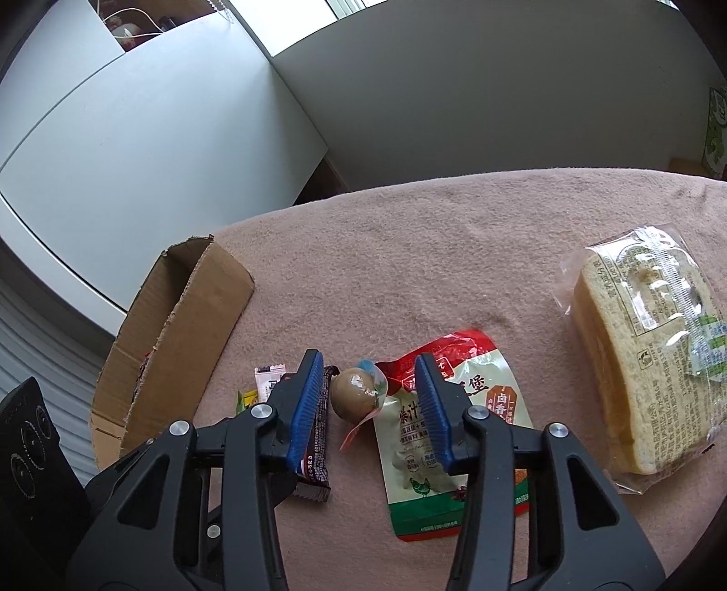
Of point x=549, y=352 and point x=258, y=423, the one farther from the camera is point x=549, y=352.
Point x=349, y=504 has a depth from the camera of 11.2 cm.
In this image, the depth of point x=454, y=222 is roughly 18.6 cm.
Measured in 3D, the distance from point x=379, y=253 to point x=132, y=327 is 31.8 cm.
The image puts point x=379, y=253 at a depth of 20.2 cm.
